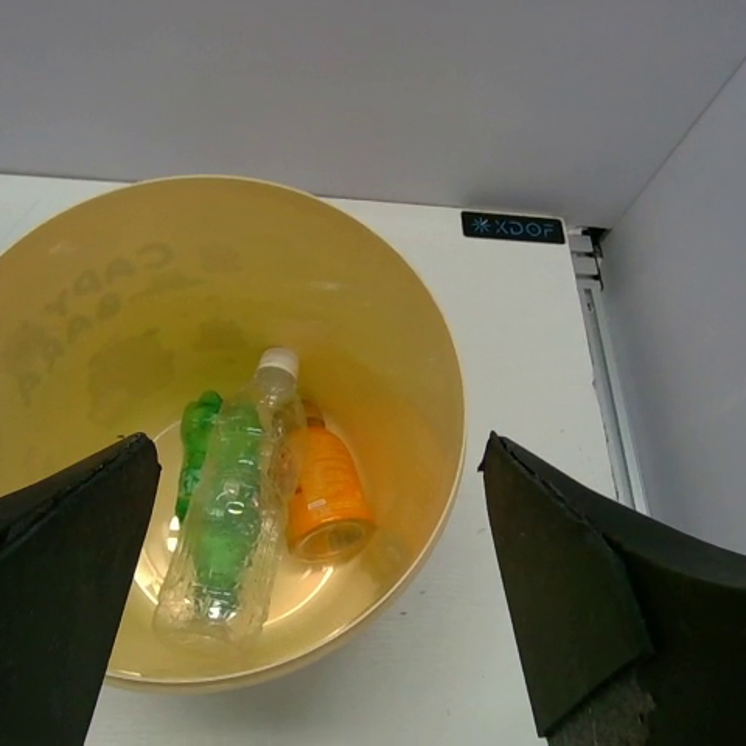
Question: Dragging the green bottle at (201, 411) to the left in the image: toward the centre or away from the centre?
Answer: away from the centre

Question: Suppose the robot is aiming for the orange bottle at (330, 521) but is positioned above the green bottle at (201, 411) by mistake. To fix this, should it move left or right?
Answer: right

